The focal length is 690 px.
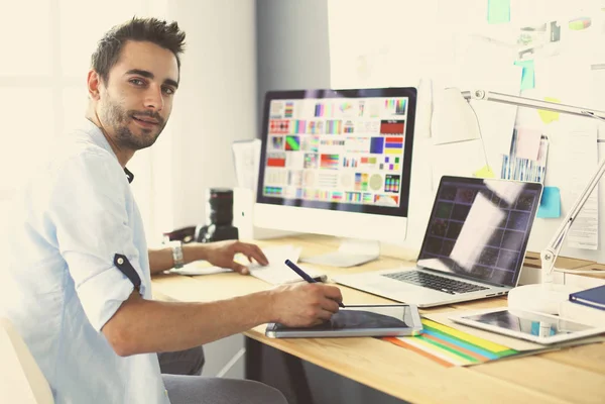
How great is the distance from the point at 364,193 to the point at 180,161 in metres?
1.01

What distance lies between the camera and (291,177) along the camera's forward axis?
2150 millimetres

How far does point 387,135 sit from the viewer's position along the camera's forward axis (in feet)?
6.46

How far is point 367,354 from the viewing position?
48.6 inches

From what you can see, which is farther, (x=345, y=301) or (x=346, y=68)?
(x=346, y=68)

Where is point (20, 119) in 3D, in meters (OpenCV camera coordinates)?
(-0.99, -0.29, 2.43)

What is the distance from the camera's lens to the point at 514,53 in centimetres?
196

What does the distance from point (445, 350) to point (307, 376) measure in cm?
135

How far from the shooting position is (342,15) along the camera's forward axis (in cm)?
257

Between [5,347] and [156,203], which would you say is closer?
[5,347]

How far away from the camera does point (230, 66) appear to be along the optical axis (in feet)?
9.58

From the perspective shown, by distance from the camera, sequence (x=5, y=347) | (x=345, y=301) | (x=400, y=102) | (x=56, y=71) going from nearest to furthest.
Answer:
(x=5, y=347)
(x=345, y=301)
(x=400, y=102)
(x=56, y=71)

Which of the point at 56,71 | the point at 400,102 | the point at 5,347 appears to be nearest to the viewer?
the point at 5,347

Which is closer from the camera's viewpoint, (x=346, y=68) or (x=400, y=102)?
(x=400, y=102)

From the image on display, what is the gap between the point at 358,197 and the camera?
201 centimetres

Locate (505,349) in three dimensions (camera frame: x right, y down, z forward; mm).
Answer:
(356, 259, 1216)

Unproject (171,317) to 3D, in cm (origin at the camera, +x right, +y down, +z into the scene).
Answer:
(-23, 21, 123)

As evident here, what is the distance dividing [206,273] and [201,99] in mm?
1078

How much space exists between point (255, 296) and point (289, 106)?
950 mm

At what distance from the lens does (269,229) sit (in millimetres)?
2467

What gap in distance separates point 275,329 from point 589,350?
573 millimetres

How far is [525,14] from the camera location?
1.93 meters

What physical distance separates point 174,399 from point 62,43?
1.50 metres
